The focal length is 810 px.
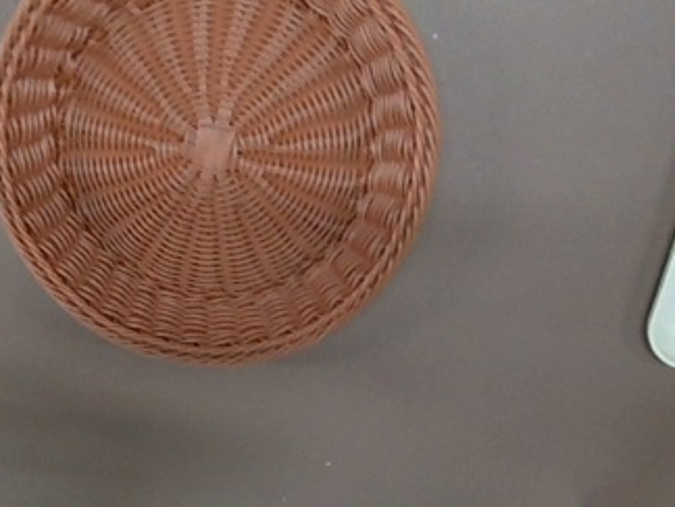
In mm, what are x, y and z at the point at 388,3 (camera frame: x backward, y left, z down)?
(-508, -28, -147)

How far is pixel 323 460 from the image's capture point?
0.64 metres

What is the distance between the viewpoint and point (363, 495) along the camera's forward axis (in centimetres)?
65.4

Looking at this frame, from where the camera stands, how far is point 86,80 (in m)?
0.55

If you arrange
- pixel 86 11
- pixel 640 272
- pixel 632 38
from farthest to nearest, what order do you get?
pixel 640 272 > pixel 632 38 > pixel 86 11

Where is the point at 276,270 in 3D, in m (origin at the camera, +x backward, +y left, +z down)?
(-0.587, 0.045, 0.013)

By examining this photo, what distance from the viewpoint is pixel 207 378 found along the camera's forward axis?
2.044 feet

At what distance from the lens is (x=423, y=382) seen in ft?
2.06

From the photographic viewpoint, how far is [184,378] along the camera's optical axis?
623 mm

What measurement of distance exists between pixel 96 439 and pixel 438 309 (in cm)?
29.2

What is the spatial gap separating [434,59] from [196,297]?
230 mm

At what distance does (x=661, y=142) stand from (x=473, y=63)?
138 mm

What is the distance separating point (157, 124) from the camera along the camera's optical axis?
0.56m

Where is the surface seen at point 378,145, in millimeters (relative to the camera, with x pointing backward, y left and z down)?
(-564, -25, -71)

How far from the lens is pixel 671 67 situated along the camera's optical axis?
1.897ft

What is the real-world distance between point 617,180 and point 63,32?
387 millimetres

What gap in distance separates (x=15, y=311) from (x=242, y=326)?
0.608ft

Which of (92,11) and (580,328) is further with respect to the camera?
(580,328)

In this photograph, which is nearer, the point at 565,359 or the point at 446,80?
the point at 446,80

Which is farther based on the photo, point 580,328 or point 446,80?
point 580,328

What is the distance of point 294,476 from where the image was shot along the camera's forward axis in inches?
25.49

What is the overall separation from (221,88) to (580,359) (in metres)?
0.33

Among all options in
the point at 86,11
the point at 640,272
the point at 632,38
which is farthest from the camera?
the point at 640,272
